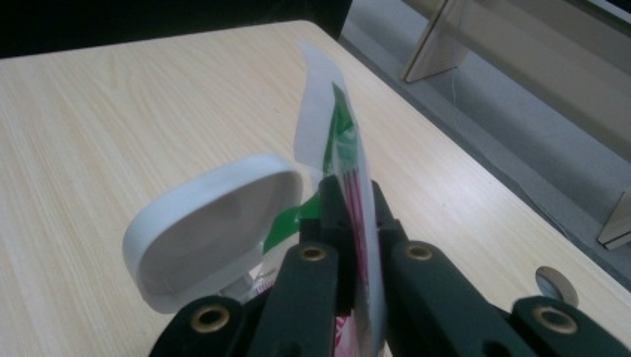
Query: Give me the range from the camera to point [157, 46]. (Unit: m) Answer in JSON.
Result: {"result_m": 0.420}
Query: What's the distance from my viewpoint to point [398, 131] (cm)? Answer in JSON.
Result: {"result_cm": 44.7}
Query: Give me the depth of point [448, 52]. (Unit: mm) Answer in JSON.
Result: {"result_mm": 1684}
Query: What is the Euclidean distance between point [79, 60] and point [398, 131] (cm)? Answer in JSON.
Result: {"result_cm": 40.2}
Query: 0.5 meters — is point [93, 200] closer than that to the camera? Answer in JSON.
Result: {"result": true}
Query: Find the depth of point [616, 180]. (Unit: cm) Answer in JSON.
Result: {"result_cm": 166.8}
